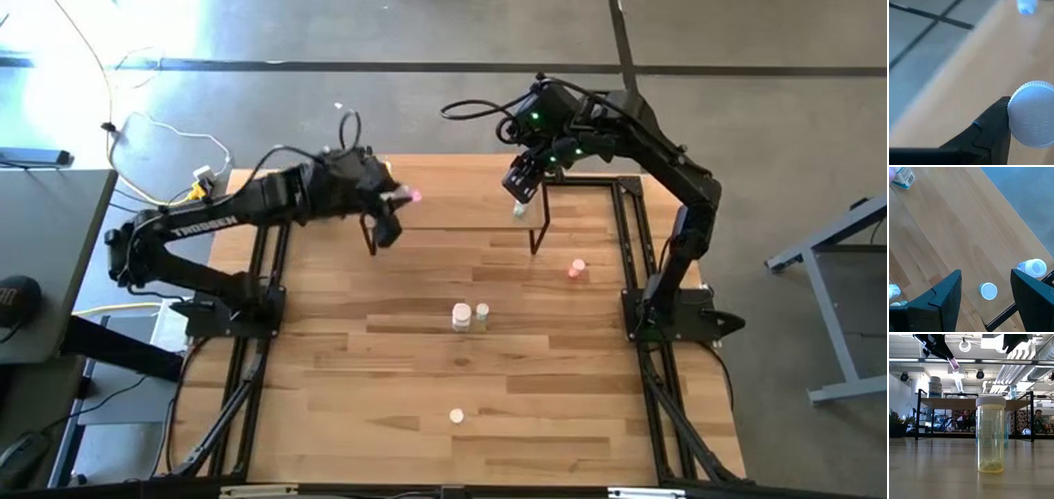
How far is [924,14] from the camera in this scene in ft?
7.302

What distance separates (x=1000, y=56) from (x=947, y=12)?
1.949 m

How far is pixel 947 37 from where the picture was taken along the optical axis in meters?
1.889

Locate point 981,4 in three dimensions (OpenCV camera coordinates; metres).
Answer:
(0.100, -0.770, 2.077)

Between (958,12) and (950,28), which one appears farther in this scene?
(958,12)

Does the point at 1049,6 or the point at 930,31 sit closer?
the point at 1049,6

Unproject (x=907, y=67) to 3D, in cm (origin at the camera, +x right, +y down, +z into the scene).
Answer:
(-48.1, -12.3, 178.9)

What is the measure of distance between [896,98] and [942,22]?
0.826 metres

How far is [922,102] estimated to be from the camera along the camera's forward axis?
0.315 m

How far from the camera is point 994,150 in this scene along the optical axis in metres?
0.063

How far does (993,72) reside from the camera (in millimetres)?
309

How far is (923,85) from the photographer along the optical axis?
1.629 meters

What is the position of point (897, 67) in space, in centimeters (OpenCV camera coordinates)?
(-56.6, -12.5, 182.1)

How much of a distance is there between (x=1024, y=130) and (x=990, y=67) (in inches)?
9.19

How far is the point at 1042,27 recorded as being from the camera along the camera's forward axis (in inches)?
13.13

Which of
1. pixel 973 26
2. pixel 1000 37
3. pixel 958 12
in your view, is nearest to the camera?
pixel 1000 37

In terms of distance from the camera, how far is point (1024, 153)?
14.70 inches

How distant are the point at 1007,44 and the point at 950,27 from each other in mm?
1702

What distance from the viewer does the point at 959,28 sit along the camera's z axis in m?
1.924

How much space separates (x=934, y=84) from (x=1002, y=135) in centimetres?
26.3

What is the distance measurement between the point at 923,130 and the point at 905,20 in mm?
2117

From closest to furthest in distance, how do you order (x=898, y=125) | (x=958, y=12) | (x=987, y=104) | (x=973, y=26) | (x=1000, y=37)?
1. (x=987, y=104)
2. (x=898, y=125)
3. (x=1000, y=37)
4. (x=973, y=26)
5. (x=958, y=12)

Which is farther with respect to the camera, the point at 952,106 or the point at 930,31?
the point at 930,31
